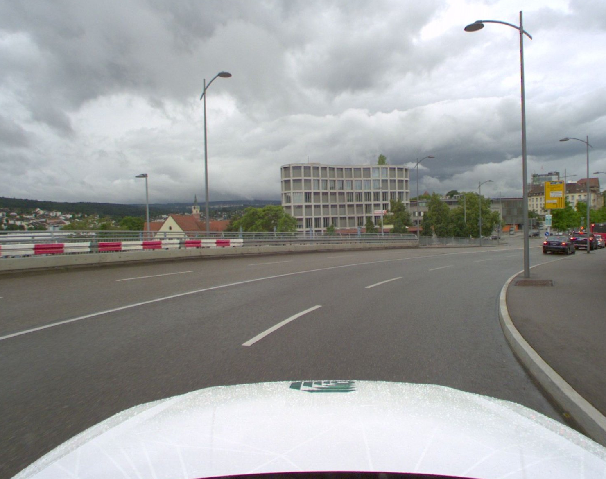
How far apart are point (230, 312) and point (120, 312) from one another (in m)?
1.95

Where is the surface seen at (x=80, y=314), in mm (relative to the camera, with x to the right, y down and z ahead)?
(-3841, 1271, 7034)

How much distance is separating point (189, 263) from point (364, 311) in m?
11.2

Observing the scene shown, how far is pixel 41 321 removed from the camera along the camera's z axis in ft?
21.5

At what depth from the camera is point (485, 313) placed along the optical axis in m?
7.51

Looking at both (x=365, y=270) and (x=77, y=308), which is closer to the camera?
(x=77, y=308)

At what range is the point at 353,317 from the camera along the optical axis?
7.00 m

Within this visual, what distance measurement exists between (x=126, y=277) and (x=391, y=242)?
2518 centimetres

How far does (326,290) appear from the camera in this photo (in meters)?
10.1

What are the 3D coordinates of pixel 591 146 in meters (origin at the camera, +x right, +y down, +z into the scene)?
(21.01, -6.67, 28.01)

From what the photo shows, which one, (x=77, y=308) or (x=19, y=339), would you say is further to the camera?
(x=77, y=308)

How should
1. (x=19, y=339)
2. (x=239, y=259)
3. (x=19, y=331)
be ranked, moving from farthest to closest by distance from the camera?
(x=239, y=259), (x=19, y=331), (x=19, y=339)

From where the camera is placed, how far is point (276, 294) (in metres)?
9.14

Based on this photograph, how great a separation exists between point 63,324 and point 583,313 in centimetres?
851

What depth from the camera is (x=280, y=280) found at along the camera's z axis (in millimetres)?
11639

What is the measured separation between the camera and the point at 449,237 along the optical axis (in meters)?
50.0

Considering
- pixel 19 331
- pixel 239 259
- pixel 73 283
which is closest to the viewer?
pixel 19 331

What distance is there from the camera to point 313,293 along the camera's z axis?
31.5 ft

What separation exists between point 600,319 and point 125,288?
9866 mm

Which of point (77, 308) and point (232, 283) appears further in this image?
point (232, 283)

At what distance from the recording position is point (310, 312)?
7.43 metres

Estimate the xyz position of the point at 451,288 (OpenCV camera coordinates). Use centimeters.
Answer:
(423, 135, 1117)

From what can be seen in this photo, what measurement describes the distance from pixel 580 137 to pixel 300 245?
22.1 m
